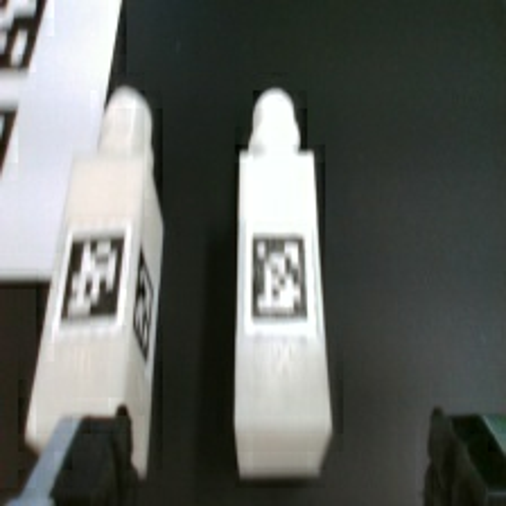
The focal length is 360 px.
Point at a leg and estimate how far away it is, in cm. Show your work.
Pixel: (278, 283)
Opposite edges: (238, 283), (319, 283)
Apparent size = 319 − 238 = 81 px
Physical size ≈ 2.8 cm
Distance = focal length × physical size ÷ apparent size = 360 × 2.8 ÷ 81 = 12.4 cm
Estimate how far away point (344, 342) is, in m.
0.152
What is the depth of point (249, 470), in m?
0.128
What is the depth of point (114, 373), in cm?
11.7
